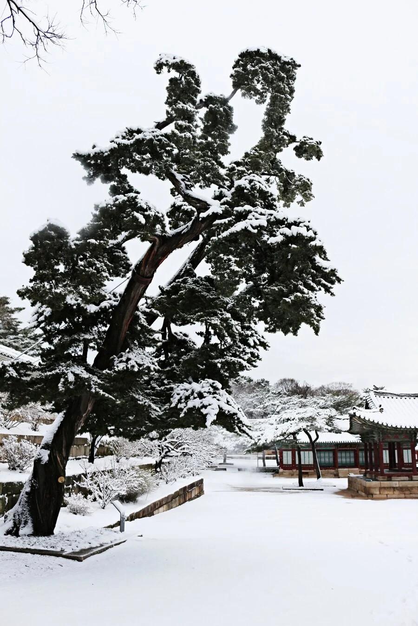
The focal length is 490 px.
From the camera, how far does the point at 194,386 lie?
8.70 meters

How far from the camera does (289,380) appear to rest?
6388cm

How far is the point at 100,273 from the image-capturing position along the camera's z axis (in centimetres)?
754

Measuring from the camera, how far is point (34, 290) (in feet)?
24.1

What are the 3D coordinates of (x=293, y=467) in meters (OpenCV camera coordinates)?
(6.44, 11.83, 37.50)

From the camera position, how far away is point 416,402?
87.1 feet

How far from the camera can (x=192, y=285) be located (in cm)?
919

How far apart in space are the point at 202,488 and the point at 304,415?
820cm

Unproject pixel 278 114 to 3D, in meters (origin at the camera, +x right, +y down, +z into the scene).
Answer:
(1.29, -3.68, 9.09)

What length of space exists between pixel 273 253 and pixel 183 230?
190 cm

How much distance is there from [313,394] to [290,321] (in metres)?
46.7

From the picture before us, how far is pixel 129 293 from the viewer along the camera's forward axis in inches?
348

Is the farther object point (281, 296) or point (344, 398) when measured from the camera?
point (344, 398)

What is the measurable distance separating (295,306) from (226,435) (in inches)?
1838

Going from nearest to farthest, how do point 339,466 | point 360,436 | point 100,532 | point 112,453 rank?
point 100,532 → point 112,453 → point 360,436 → point 339,466

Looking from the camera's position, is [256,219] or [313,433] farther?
[313,433]

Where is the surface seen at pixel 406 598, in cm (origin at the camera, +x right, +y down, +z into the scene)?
(249, 362, 620)

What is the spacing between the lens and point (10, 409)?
27.6 ft

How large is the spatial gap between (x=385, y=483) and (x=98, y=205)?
68.5 ft

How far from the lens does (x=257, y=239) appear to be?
7656 millimetres

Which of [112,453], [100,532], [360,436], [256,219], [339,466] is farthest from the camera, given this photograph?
[339,466]

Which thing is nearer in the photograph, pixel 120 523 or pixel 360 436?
pixel 120 523

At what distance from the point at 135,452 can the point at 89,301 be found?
10.5 meters
